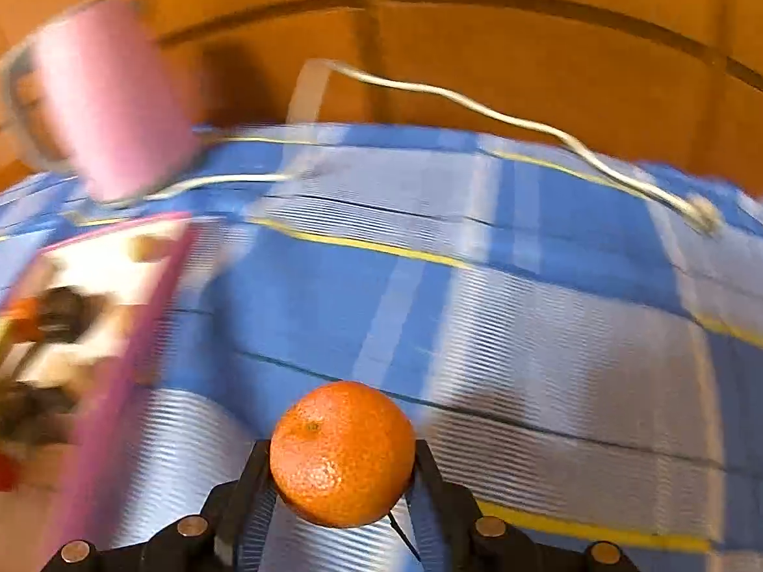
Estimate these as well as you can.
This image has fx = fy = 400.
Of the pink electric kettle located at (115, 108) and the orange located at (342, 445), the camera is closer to the orange.
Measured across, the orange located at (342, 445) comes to 0.039 metres.
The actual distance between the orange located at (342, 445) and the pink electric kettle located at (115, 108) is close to 0.402 metres.
